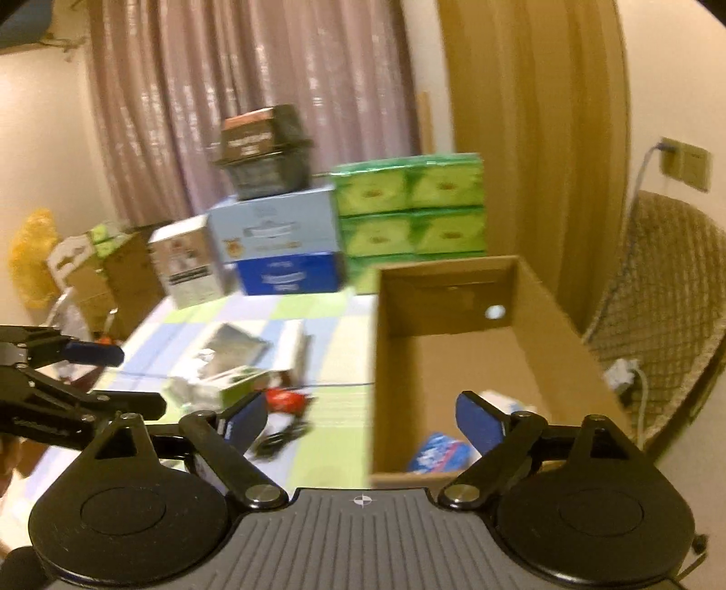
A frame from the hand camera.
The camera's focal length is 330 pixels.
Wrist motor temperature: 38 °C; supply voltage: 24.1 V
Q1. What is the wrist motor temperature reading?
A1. 38 °C

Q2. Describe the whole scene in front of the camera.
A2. A table with a pastel checked cloth holds an open cardboard box on the right and a cluster of small items on the left. Behind them are stacked boxes and green packages, with curtains in the background and a woven chair to the right. Black gripper parts with blue pads are visible at the bottom and left of the view.

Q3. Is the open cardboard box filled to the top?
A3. No, the open cardboard box is mostly empty.

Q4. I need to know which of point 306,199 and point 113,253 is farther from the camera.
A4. Point 113,253.

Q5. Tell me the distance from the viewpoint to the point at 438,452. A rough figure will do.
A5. About 32 centimetres.

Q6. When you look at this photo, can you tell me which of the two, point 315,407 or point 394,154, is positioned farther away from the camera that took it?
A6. Point 394,154.

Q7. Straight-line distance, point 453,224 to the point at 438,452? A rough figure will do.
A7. About 38 centimetres.

